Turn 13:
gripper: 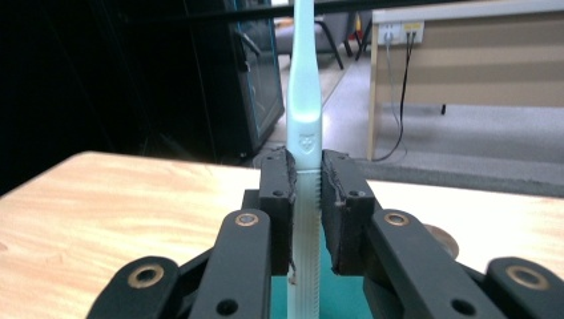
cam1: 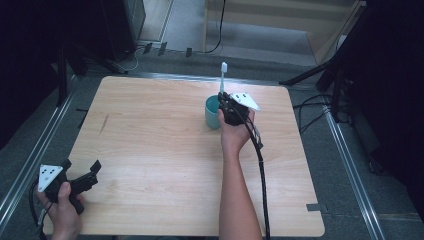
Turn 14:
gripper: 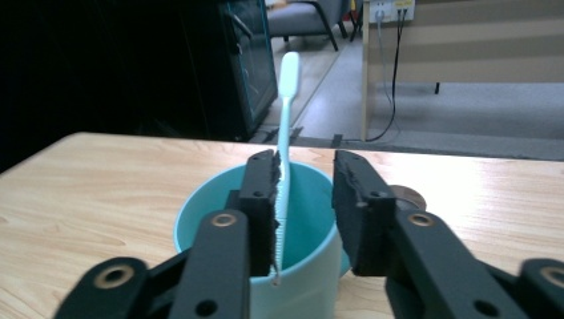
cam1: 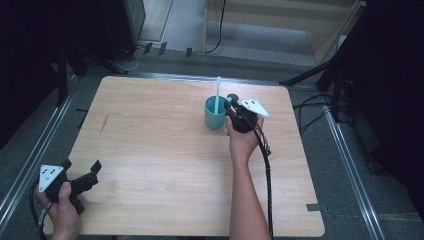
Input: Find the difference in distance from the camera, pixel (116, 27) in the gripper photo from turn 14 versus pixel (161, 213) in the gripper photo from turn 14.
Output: Pixel (116, 27) in the gripper photo from turn 14 is farther by 0.870 m.
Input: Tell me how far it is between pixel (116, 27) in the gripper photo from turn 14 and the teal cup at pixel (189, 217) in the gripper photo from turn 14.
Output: I get 1.329 m.
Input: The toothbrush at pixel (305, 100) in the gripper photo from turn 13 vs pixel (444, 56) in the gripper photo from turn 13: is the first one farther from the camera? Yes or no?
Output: no
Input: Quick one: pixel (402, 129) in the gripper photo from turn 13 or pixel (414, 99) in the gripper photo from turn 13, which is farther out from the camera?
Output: Looks like pixel (402, 129) in the gripper photo from turn 13.
